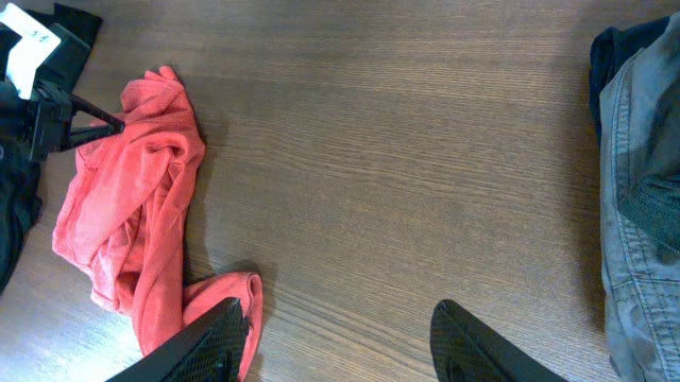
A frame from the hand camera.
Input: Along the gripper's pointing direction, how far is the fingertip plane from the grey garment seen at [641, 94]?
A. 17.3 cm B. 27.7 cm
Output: A. 17.3 cm
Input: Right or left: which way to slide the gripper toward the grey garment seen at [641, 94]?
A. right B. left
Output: A. right
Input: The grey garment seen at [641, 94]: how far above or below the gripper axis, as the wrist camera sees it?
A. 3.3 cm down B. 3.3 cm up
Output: B. 3.3 cm up
